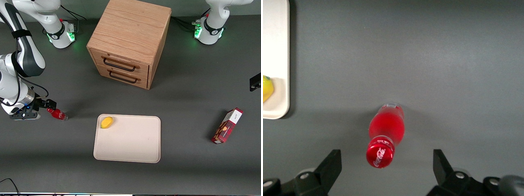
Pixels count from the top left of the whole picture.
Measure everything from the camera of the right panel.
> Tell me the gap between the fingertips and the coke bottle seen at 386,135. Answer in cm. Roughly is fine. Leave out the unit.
2
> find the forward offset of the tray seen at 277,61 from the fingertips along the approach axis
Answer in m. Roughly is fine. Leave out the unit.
0.18
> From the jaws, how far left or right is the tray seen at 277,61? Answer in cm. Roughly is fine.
left 24
